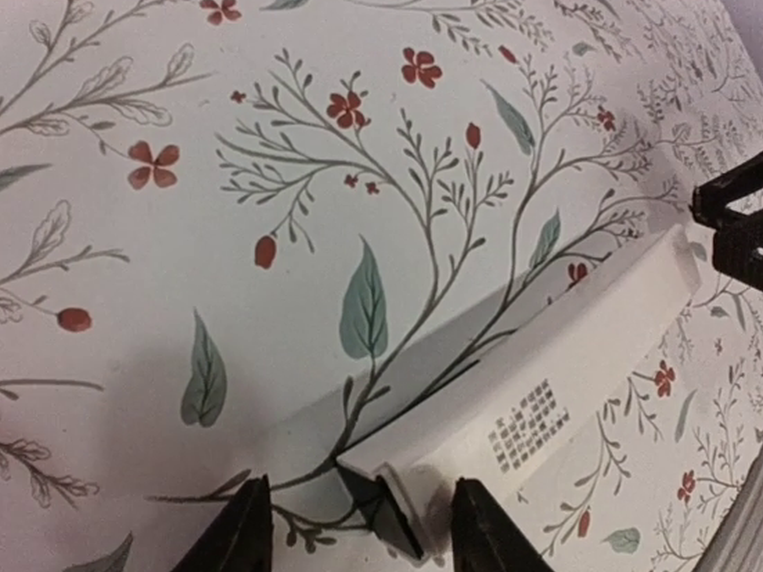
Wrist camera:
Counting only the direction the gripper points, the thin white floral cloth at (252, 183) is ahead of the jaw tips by 53 millimetres.
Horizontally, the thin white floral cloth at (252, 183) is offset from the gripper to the left.
